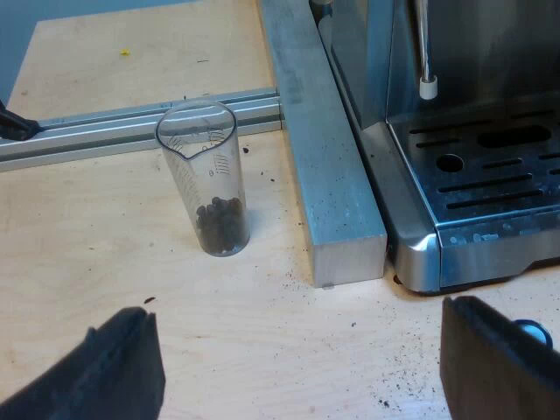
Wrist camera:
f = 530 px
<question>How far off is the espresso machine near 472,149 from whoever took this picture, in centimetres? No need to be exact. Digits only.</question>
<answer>39</answer>
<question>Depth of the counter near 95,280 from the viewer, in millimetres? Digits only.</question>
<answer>402</answer>
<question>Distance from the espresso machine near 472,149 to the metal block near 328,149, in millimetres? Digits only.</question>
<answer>105</answer>
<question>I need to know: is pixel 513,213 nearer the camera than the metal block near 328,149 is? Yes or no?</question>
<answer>Yes</answer>
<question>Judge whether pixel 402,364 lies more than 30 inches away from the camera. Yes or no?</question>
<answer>No</answer>
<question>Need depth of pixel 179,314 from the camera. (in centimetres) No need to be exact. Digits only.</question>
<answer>38</answer>
